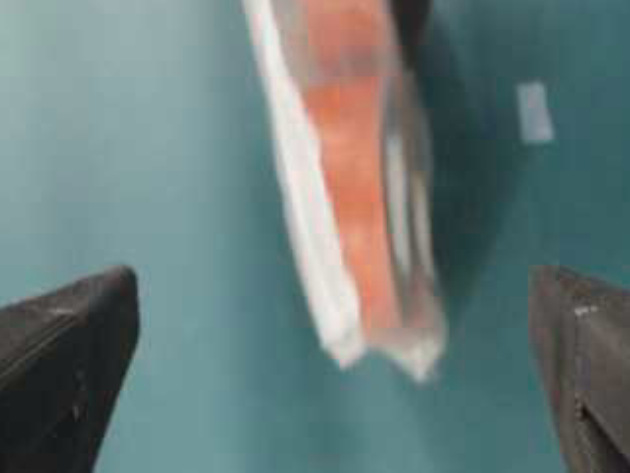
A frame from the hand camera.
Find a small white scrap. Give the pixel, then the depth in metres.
(x=536, y=112), 0.390m
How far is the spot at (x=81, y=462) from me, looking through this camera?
~0.142m
